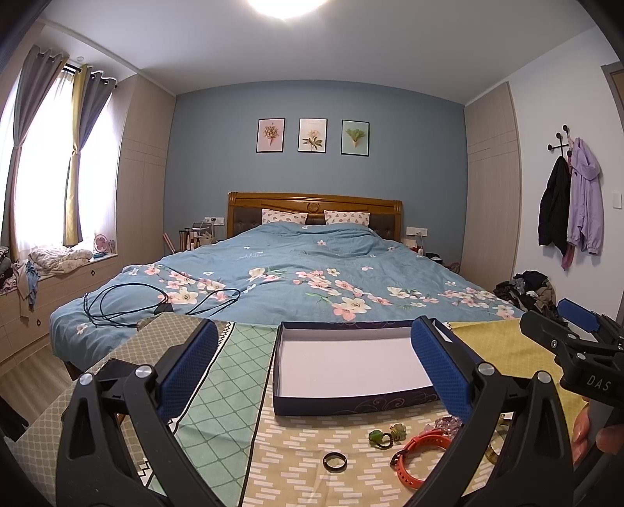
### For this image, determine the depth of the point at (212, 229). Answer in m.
2.527

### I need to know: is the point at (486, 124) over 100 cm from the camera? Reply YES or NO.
YES

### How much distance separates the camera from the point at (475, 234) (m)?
2.209

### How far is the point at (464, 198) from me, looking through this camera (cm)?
238.2

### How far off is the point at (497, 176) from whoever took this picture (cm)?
177.8

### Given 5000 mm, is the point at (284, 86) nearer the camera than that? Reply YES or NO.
YES

